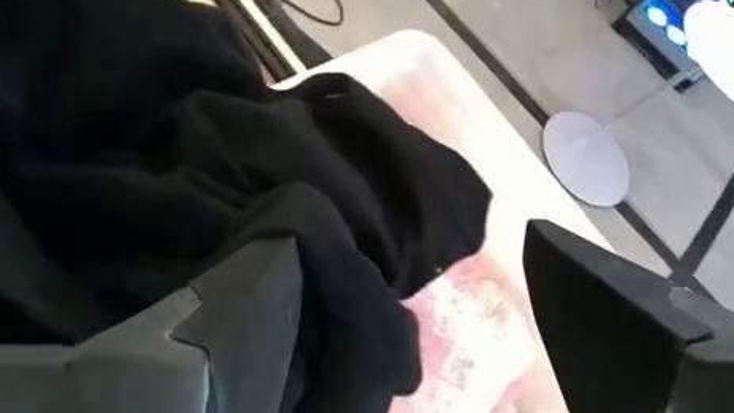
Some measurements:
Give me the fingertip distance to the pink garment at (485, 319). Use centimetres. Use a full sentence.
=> Distance from the claw tips to the pink garment at (485, 319) is estimated at 31.6 cm.
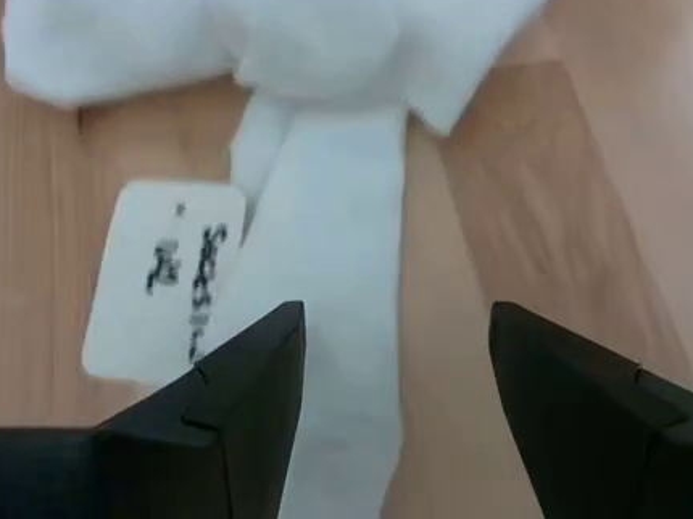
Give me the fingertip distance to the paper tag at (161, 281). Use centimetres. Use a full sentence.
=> Distance from the claw tips to the paper tag at (161, 281) is estimated at 5.9 cm.
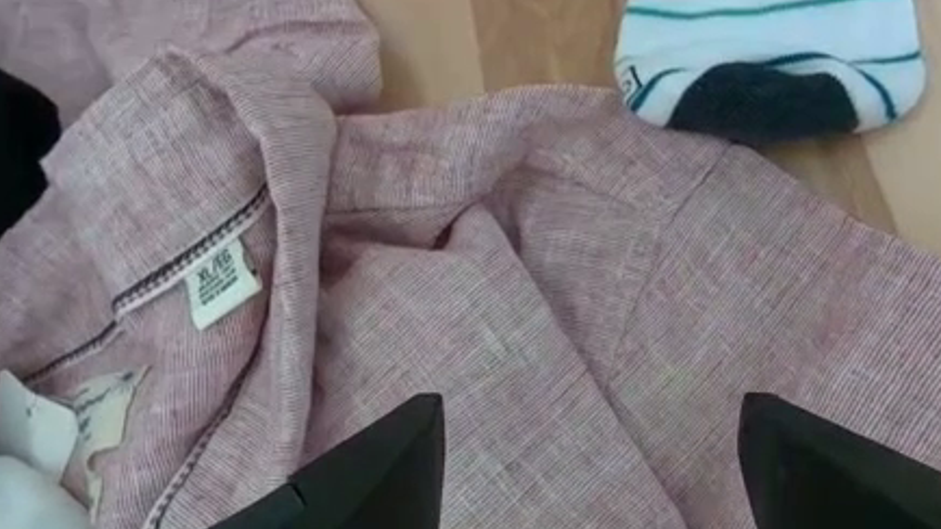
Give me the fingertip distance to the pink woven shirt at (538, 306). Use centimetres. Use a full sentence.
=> Distance from the claw tips to the pink woven shirt at (538, 306) is estimated at 6.9 cm.
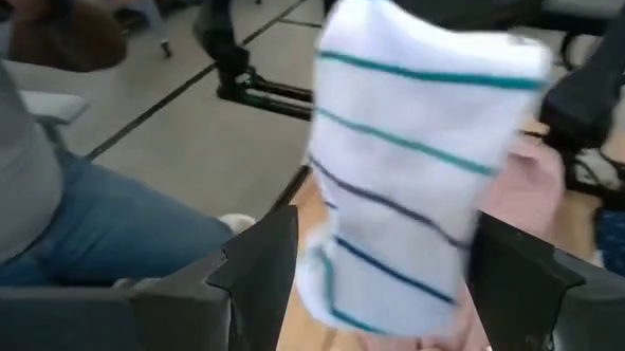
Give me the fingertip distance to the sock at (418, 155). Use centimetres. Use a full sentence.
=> Distance from the claw tips to the sock at (418, 155) is estimated at 2.8 cm.
